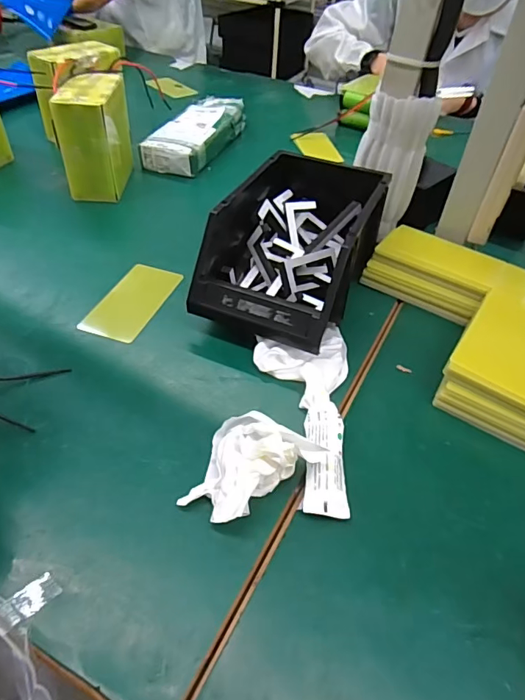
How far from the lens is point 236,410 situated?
465 millimetres

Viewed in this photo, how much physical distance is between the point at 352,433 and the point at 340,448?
0.034m

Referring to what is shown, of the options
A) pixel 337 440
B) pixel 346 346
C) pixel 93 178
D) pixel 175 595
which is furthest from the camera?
pixel 93 178

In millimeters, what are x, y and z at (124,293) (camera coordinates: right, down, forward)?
(-172, -70, 586)

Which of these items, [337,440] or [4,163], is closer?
[337,440]

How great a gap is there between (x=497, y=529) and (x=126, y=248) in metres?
0.566

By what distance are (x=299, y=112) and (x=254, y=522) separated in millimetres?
1005

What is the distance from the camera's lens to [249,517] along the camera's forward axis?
381 mm

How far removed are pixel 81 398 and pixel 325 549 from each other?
27.1cm

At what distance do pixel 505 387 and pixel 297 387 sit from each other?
0.654 ft

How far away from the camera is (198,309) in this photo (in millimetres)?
514

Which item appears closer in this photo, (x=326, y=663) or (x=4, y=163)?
(x=326, y=663)

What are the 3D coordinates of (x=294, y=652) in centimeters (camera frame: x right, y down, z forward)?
(2.2, 20.4, 31.6)

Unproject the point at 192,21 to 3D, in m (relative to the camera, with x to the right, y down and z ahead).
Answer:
(-0.202, -0.944, 1.348)

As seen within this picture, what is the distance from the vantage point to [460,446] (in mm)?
447

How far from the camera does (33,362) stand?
1.625 ft

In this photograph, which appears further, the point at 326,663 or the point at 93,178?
the point at 93,178

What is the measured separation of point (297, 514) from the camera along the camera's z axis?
38.2 cm

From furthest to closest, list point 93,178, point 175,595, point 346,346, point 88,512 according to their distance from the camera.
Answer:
1. point 93,178
2. point 346,346
3. point 88,512
4. point 175,595

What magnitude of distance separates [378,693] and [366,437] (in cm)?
19.9

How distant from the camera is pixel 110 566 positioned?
1.143 feet

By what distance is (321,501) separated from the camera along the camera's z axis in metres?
0.385

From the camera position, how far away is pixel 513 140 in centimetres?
52.4
